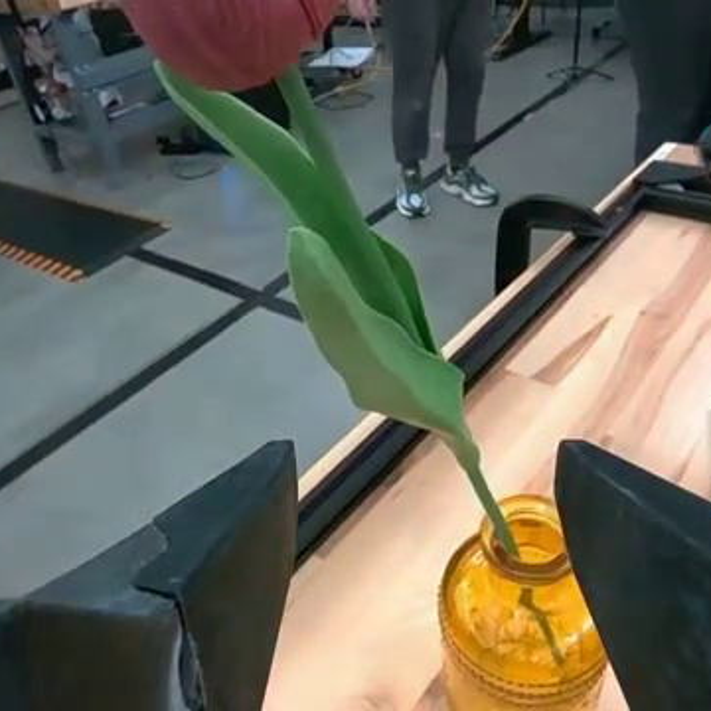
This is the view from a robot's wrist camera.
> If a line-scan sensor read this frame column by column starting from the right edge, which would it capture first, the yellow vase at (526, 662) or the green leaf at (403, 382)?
the yellow vase
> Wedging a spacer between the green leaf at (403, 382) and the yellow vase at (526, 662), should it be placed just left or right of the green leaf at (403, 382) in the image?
right
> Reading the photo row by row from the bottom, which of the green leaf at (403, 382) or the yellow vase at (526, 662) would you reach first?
the yellow vase
